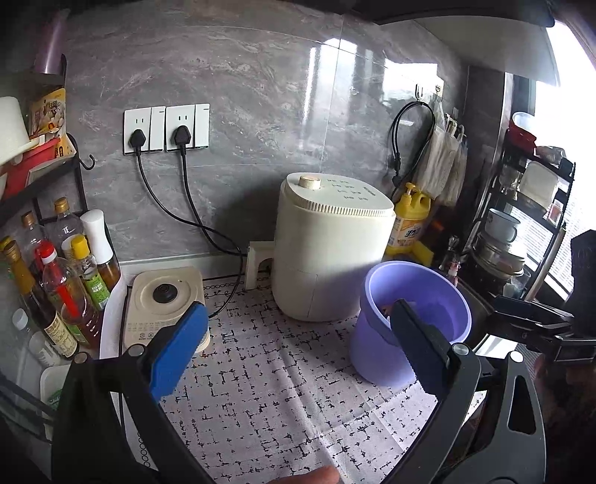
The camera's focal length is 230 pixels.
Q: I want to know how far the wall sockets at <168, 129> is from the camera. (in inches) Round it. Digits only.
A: 14
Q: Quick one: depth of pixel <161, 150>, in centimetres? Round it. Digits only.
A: 36
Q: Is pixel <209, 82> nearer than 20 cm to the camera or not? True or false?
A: false
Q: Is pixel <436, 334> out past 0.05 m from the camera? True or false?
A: true
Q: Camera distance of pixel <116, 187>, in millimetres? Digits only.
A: 354
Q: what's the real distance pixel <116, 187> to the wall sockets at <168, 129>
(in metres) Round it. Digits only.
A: 0.16
